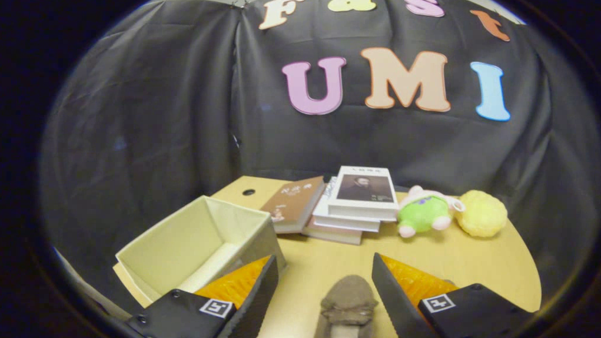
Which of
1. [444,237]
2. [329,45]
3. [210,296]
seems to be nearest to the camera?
[210,296]

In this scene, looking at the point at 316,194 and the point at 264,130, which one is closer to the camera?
the point at 316,194

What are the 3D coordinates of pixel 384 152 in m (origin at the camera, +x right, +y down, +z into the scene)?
(0.344, -0.082, 0.741)

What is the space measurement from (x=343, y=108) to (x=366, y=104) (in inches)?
3.87

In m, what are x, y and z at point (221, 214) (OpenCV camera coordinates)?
(-0.170, 0.105, 0.377)

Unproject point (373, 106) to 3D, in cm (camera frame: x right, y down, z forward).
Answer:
(28.4, -29.3, 70.3)

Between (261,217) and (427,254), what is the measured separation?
381 millimetres

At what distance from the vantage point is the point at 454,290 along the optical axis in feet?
0.18

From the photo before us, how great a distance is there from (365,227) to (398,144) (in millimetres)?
472

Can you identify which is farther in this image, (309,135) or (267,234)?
(309,135)

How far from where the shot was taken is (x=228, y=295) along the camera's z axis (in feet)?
0.26

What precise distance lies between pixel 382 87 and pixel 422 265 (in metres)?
0.71

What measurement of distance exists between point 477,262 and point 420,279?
0.41 meters

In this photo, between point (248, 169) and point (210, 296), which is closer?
point (210, 296)

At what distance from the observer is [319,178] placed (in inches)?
25.12

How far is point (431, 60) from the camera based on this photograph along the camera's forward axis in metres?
0.52

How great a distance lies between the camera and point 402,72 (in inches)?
23.45

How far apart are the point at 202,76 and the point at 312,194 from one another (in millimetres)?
858

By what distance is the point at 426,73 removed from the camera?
55.0 cm

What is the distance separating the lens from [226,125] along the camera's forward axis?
3.160 ft

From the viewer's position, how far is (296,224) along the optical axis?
16.44 inches

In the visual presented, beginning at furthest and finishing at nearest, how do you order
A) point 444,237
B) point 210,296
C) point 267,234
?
point 444,237 > point 267,234 > point 210,296

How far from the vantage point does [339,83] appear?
2.396 feet
